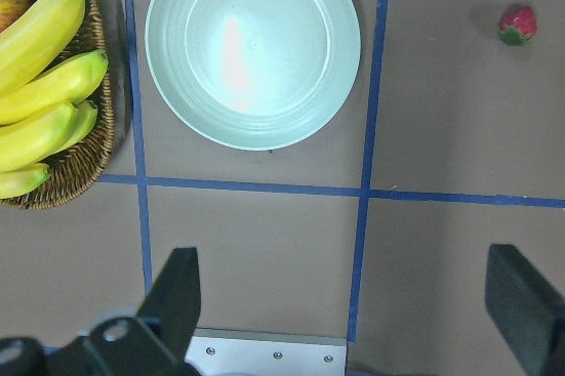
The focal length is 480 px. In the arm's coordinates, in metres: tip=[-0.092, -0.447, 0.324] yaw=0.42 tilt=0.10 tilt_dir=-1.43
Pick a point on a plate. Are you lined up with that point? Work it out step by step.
Plate: pixel (252, 35)
Where the gripper would land: (335, 83)
Gap right in the picture ≈ -0.078 m
Gap up in the picture ≈ 0.045 m
Picture right, in the arm's axes = (cos(yaw), sin(yaw)) = (cos(0.42), sin(0.42)) = (0.913, 0.408)
Picture up, in the arm's axes = (-sin(yaw), cos(yaw)) = (-0.408, 0.913)
Move = gap right × picture right + gap up × picture up = -0.078 × (0.913, 0.408) + 0.045 × (-0.408, 0.913) = (-0.090, 0.009) m
Target = tip + move = (-0.092, -0.447) + (-0.090, 0.009) = (-0.182, -0.438) m
Distance to move = √((-0.090)² + 0.009²) = 0.090 m
Lined up (within 0.02 m)? 0.090 ≥ 0.02, so no
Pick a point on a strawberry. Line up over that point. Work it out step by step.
Strawberry: pixel (517, 28)
Where the gripper would land: (335, 83)
Gap right in the picture ≈ 0.158 m
Gap up in the picture ≈ 0.049 m
Picture right, in the arm's axes = (cos(yaw), sin(yaw)) = (cos(0.42), sin(0.42)) = (0.913, 0.408)
Picture up, in the arm's axes = (-sin(yaw), cos(yaw)) = (-0.408, 0.913)
Move = gap right × picture right + gap up × picture up = 0.158 × (0.913, 0.408) + 0.049 × (-0.408, 0.913) = (0.124, 0.109) m
Target = tip + move = (-0.092, -0.447) + (0.124, 0.109) = (0.032, -0.338) m
Distance to move = √(0.124² + 0.109²) = 0.165 m
Lined up already (within 0.02 m)? 0.165 ≥ 0.02, so no
